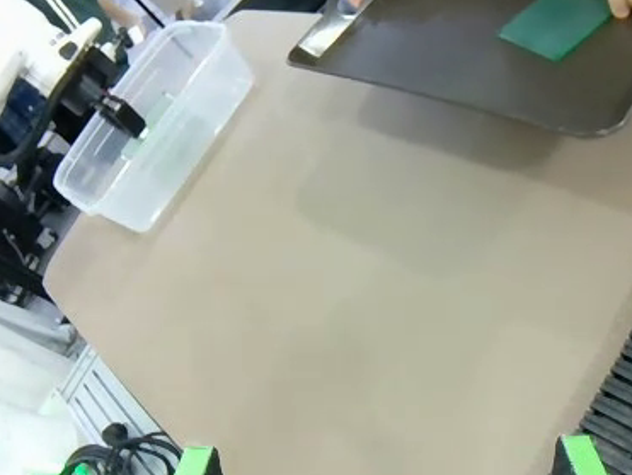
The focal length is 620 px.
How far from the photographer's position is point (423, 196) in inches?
24.90

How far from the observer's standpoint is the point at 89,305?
88.9cm

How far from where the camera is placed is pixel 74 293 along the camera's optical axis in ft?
3.06

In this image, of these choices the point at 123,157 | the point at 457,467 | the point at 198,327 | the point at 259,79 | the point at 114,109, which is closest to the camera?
the point at 457,467

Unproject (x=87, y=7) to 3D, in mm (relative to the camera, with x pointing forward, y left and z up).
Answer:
(1653, 679, 678)

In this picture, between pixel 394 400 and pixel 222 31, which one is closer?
pixel 394 400

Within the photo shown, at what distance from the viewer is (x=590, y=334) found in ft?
1.51

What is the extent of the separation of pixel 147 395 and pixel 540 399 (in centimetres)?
47.3

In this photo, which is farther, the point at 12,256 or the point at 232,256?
the point at 12,256

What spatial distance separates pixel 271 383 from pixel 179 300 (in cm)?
20.8

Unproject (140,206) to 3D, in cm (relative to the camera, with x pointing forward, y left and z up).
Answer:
(84.4, 24.7, 4.5)

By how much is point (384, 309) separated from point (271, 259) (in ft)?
0.57

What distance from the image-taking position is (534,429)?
44.9 cm

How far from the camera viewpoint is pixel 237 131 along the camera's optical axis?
2.908 ft

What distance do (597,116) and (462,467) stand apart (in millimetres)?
298

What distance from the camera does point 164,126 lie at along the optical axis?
81.9 cm

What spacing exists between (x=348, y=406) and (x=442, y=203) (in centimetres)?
22.2

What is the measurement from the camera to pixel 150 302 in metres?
0.81

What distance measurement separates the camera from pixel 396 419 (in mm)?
524

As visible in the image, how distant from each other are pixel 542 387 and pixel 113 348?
1.888 ft

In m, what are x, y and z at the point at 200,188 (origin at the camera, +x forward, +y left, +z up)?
(0.865, 0.165, 0.071)

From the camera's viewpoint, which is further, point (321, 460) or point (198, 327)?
point (198, 327)

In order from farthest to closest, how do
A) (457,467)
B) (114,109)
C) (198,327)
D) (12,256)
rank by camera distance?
(12,256) > (114,109) > (198,327) > (457,467)
